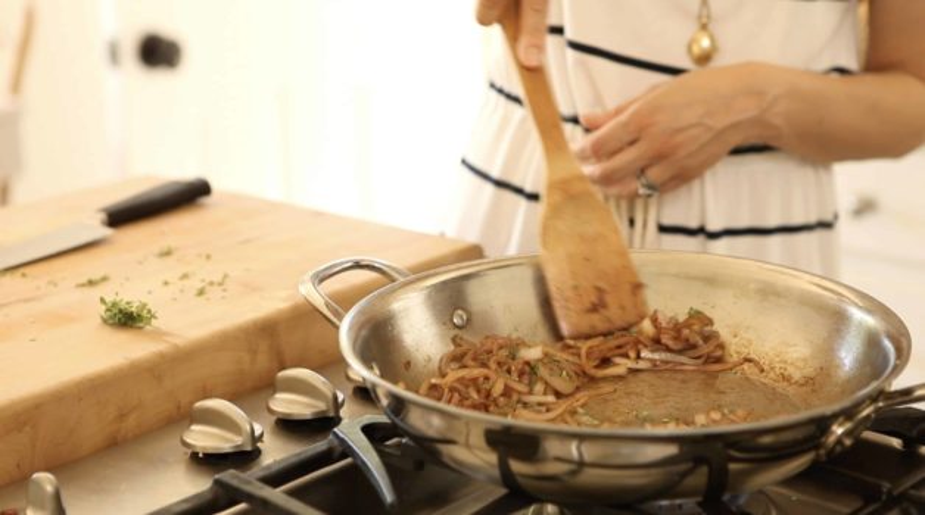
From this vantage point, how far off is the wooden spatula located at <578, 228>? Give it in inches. 47.2 in
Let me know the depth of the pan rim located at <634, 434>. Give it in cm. 93.0 cm
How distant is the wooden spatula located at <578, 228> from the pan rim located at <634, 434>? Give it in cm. 28.9 cm
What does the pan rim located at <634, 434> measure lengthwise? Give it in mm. 277 mm
